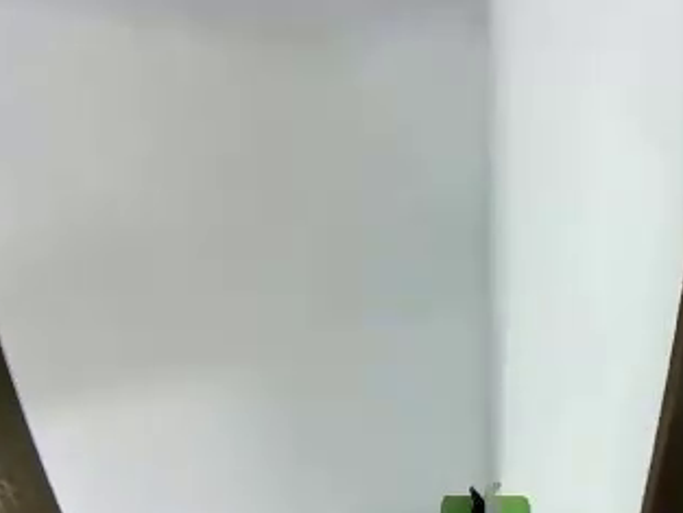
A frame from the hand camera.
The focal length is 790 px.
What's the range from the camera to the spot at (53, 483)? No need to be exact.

The camera is 21 cm from the spot at (53, 483).

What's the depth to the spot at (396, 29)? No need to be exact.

It's 20 cm away.

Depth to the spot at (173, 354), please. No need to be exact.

The depth is 21 cm.

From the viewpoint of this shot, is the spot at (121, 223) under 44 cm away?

Yes.

